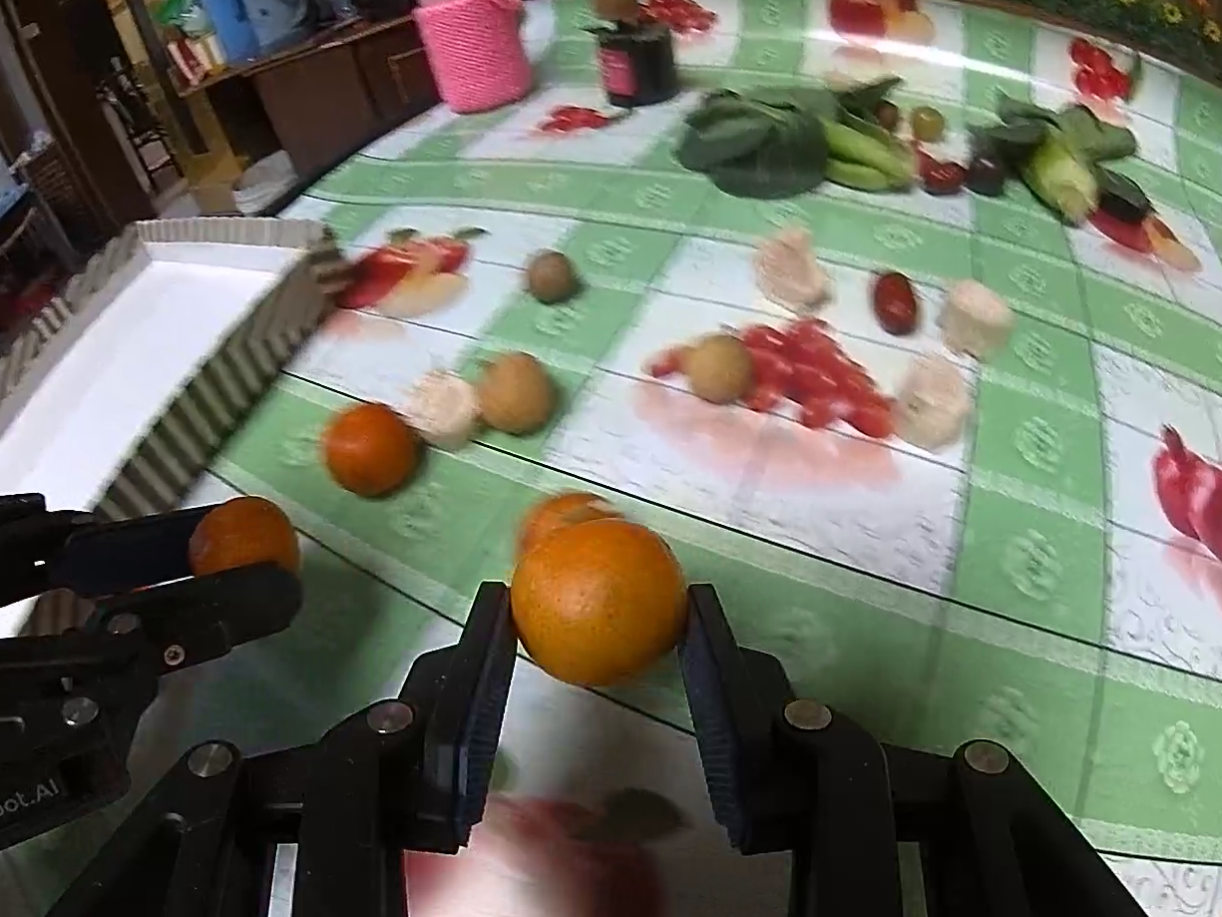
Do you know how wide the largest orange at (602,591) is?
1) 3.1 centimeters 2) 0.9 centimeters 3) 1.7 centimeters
1) 3.1 centimeters
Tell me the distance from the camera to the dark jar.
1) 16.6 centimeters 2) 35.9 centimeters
2) 35.9 centimeters
